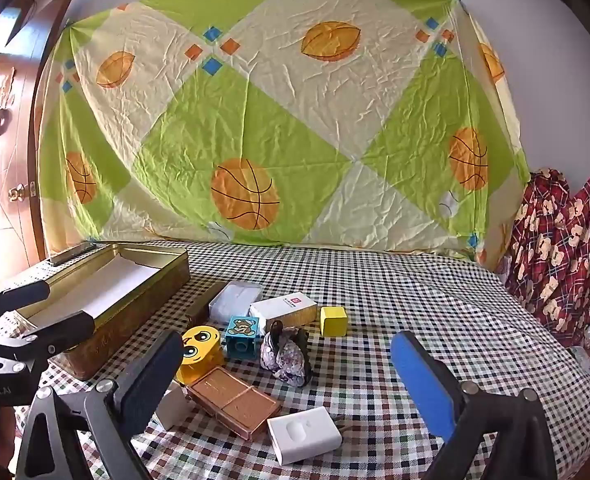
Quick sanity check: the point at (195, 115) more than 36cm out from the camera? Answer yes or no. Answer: yes
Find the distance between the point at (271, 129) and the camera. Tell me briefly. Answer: Around 49.5cm.
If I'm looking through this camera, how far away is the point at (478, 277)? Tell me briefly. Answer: Maybe 44.4cm.
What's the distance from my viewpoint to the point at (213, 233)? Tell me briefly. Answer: Close to 58.5cm.
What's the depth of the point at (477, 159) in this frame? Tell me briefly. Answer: Close to 48.2cm.
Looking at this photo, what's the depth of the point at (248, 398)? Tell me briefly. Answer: Maybe 17.3cm.
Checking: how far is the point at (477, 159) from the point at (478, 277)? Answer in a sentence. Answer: I get 28.6cm.
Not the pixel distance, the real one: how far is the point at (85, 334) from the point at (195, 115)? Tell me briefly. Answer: Looks like 51.3cm.
